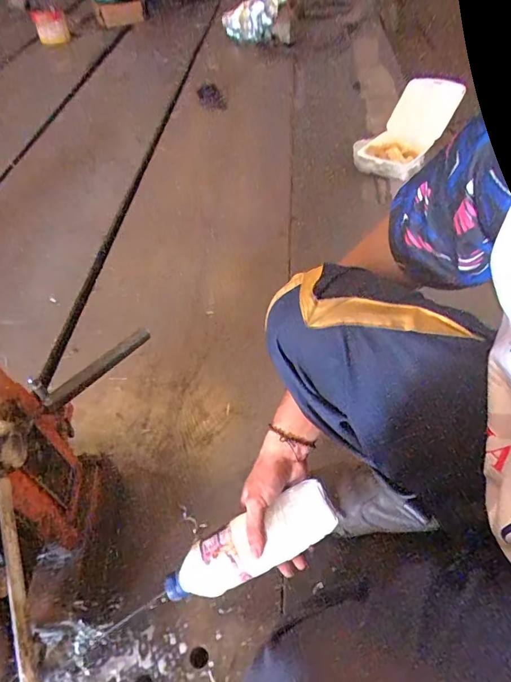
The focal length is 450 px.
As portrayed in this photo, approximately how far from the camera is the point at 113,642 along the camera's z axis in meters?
0.614

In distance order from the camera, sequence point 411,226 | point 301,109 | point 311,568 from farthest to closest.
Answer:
point 301,109
point 311,568
point 411,226

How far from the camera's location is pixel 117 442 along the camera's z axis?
82.0cm

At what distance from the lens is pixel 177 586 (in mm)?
547

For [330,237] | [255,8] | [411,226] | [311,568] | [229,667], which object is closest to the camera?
[411,226]

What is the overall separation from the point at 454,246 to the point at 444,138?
1.101m

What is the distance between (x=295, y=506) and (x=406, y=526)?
19.2 cm

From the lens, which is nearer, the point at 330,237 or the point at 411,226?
the point at 411,226

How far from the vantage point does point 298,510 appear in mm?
536

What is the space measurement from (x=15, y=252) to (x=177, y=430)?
986 millimetres

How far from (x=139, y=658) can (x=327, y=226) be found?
3.588ft

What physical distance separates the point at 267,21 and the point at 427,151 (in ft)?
4.228

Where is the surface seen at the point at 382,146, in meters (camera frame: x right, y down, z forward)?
(0.371, -0.567, 1.301)

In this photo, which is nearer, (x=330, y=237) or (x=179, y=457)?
(x=179, y=457)

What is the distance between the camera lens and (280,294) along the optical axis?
1.346 ft

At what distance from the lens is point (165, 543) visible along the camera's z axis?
70.5 centimetres

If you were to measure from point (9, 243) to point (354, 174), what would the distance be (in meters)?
1.093

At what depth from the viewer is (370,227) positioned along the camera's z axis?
4.286 ft

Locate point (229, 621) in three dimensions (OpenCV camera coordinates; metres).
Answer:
(-0.036, 0.394, 0.625)

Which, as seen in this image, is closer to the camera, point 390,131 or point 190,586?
point 190,586

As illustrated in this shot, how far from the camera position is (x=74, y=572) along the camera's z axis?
0.608 metres

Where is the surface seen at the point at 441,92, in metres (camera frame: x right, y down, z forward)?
(0.542, -0.724, 1.298)

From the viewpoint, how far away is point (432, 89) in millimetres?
1299
